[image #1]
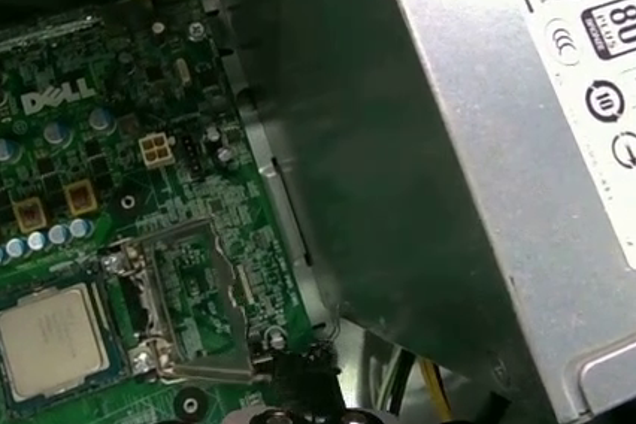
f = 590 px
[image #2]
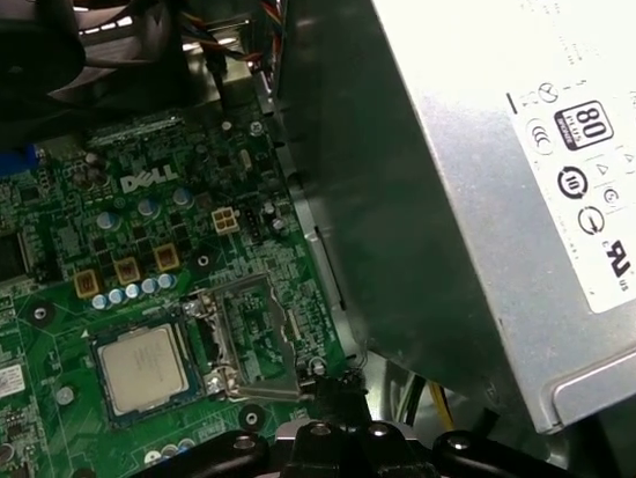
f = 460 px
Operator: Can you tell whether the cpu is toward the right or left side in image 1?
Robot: Left
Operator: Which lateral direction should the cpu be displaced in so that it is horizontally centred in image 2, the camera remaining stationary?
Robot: Right
